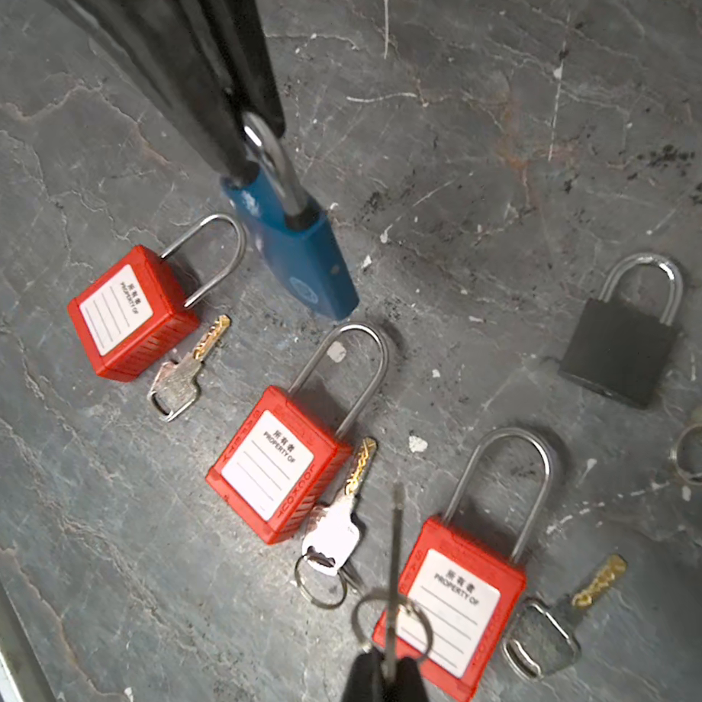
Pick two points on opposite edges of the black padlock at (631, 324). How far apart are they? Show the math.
Actual size ≈ 3.3 cm
Edge pixels: (584, 305), (677, 342)
Apparent size = √((677 − 584)² + (342 − 305)²) = 100 px
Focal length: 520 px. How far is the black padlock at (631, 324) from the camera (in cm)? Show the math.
Distance from the camera = focal length × actual size ÷ apparent size = 520 × 3.3 ÷ 100 = 17.2 cm
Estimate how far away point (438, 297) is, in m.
0.211
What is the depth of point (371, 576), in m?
0.203
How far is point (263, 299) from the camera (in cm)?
23.1
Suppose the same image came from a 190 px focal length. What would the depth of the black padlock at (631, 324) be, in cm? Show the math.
Distance from the camera = focal length × actual size ÷ apparent size = 190 × 3.3 ÷ 100 = 6.3 cm
